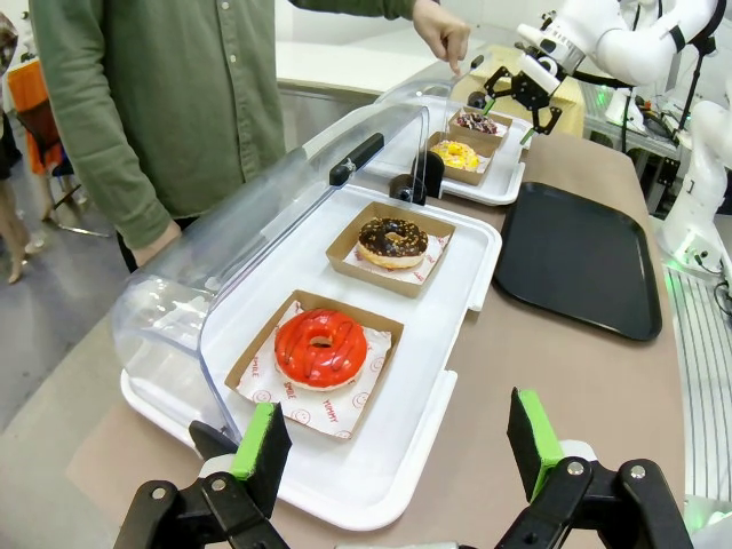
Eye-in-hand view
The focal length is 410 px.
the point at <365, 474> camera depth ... 34.3 centimetres
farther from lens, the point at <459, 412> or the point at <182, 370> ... the point at <459, 412>
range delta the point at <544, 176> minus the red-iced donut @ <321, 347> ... 38.4 centimetres
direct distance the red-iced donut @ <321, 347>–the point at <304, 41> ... 176.1 centimetres
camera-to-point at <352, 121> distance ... 39.5 centimetres
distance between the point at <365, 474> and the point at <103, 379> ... 148.1 centimetres
